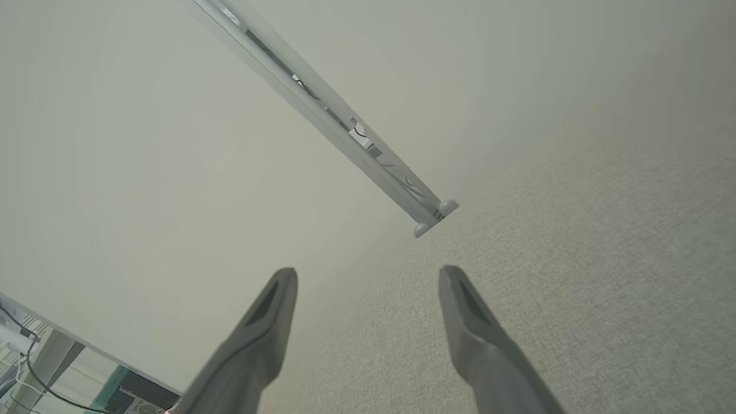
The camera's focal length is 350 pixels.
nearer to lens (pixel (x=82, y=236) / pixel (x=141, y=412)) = pixel (x=82, y=236)
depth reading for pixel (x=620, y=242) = 226 mm
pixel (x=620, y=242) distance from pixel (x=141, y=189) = 839 mm
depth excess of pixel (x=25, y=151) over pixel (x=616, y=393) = 534 mm
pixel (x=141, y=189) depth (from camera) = 747 mm
